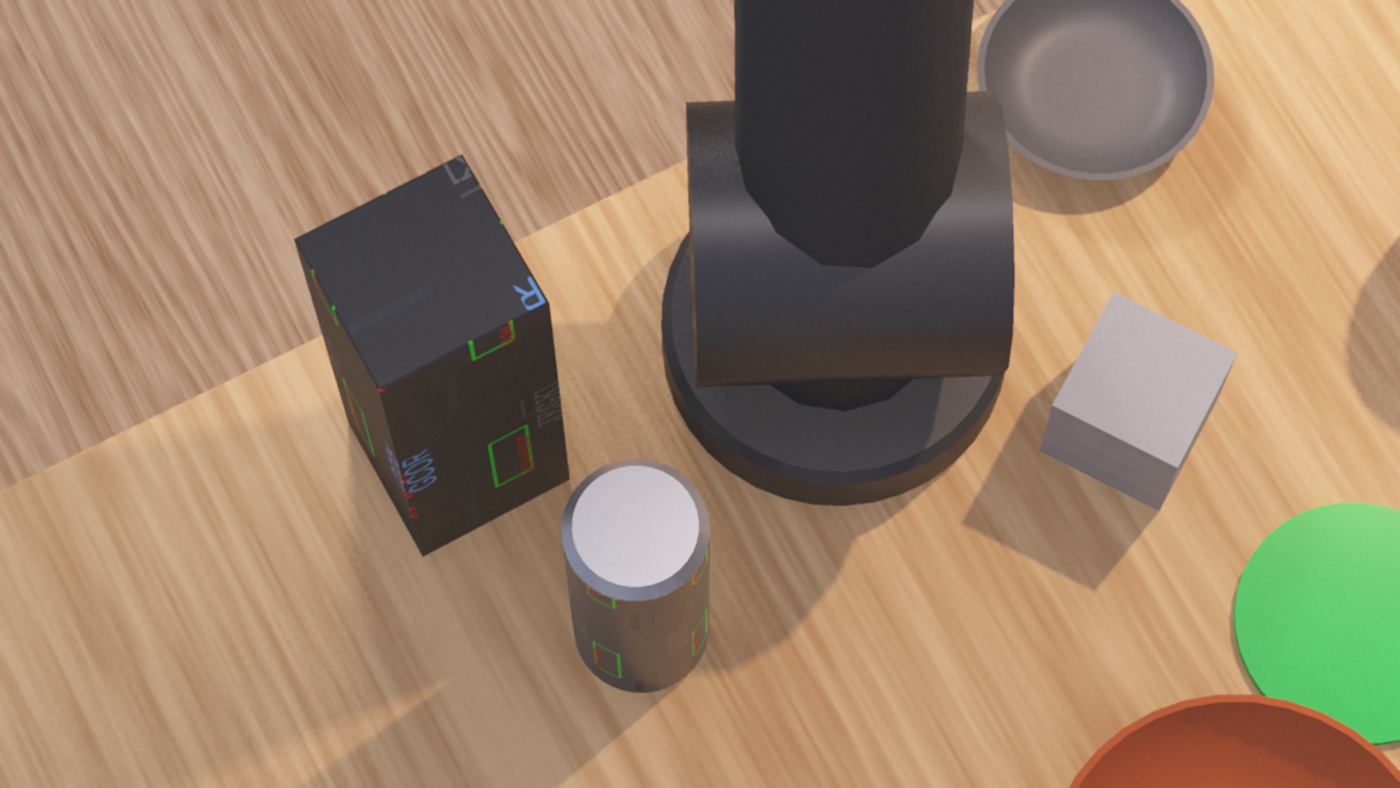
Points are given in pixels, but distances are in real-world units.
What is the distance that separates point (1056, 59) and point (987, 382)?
16.2cm

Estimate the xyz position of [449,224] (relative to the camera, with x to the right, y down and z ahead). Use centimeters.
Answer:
(-8.7, -5.9, 116.3)

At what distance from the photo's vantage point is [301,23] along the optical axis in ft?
7.100

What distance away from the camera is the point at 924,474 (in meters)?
1.317

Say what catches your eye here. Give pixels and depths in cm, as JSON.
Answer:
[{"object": "cube", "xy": [1136, 401], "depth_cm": 128.8}, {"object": "can", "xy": [638, 574], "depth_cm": 118.0}]

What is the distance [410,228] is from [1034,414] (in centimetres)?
30.4

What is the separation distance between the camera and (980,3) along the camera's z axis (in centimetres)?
216.9

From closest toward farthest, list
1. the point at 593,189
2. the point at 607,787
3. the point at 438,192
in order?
the point at 438,192 → the point at 607,787 → the point at 593,189

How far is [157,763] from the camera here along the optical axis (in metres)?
1.294

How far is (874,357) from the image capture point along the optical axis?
1.222m

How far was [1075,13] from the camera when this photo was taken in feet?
4.582

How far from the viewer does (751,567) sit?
132.1cm

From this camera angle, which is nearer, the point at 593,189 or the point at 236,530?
the point at 236,530

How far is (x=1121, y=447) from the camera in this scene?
128.9 cm

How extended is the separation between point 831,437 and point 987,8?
91.6 cm

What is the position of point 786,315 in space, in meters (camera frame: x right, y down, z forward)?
(0.031, -0.028, 1.205)

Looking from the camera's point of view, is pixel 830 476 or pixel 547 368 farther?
pixel 830 476

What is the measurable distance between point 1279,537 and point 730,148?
286 mm
